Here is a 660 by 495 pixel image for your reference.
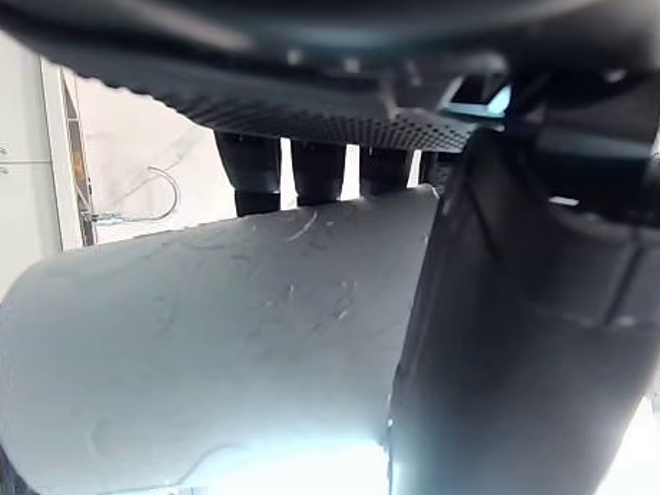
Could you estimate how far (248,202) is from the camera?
154 mm

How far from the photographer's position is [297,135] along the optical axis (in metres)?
0.093

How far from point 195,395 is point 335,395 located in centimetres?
3.3

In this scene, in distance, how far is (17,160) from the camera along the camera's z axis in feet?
4.824

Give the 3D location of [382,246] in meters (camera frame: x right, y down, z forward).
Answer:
(0.013, 0.000, 0.103)

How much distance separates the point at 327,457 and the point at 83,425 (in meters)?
0.057

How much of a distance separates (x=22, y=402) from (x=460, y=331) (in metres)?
0.109

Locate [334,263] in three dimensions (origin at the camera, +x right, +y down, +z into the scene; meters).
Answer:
(0.001, 0.004, 0.104)

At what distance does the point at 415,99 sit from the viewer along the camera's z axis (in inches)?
2.41

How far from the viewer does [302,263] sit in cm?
10.6

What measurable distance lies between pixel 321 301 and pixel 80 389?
0.060 m

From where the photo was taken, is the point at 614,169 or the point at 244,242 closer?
the point at 614,169

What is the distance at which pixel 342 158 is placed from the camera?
0.458 ft

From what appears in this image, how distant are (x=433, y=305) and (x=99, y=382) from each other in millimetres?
85

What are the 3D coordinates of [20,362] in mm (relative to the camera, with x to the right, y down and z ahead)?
(-72, 28, 116)

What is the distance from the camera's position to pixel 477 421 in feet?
0.202

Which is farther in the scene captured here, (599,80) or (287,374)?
(287,374)

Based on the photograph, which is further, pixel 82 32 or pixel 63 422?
pixel 63 422

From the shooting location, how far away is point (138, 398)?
0.351ft

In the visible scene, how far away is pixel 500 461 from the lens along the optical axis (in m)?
0.064

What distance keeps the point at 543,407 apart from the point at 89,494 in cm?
11.1
